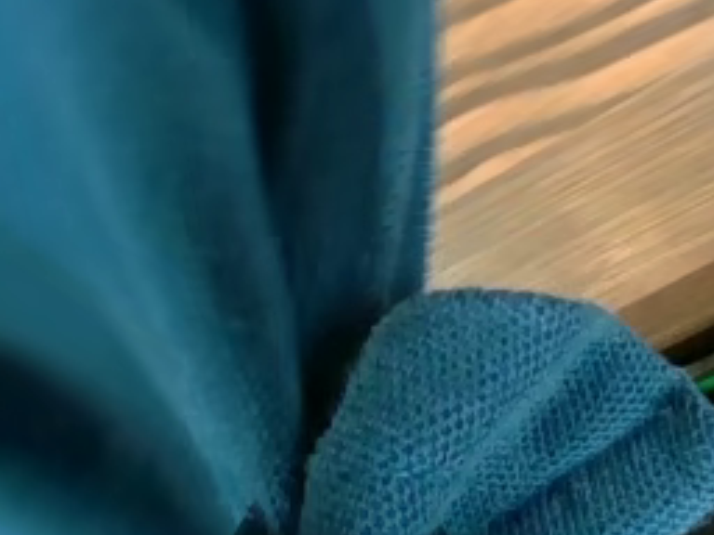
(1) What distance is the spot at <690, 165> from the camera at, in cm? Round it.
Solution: It's about 27 cm away.
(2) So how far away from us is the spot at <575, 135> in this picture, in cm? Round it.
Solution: About 26 cm from the camera.
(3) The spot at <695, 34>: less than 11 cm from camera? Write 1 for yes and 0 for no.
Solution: 0
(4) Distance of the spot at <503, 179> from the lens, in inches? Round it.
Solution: 11 in, roughly.
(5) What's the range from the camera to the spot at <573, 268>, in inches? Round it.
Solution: It's 11 in away.
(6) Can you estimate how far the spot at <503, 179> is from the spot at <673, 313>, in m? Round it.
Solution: Approximately 0.07 m.
